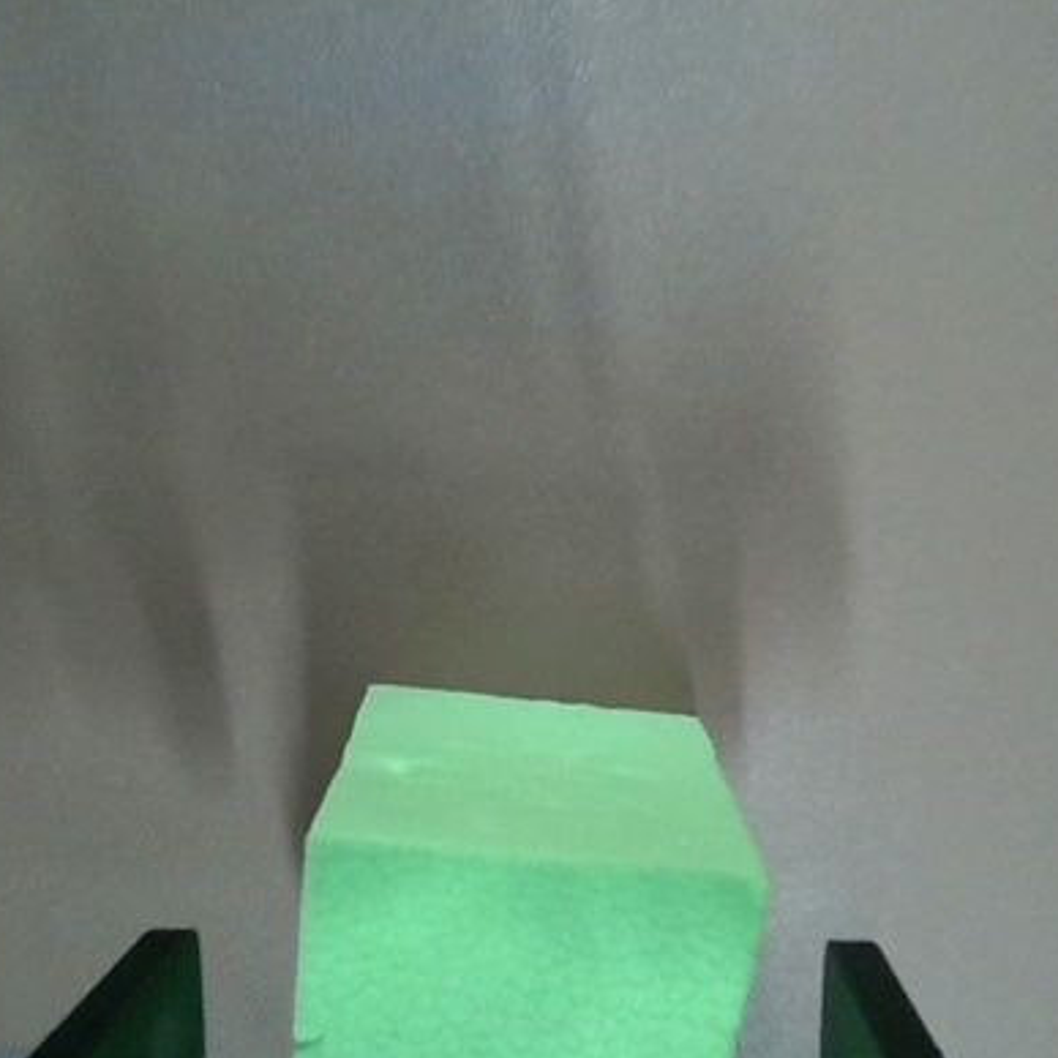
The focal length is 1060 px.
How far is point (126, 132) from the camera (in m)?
0.169
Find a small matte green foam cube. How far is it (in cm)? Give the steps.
Pixel: (533, 912)
Edge pixels: (301, 956), (746, 993)
Size in pixels = √((746 − 301)² + (993 − 956)²) = 447 px
Actual size ≈ 5.8 cm
Distance from the camera = focal length × actual size ÷ size in pixels = 1060 × 5.8 ÷ 447 = 13.8 cm
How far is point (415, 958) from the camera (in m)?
0.136
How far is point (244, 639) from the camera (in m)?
0.187
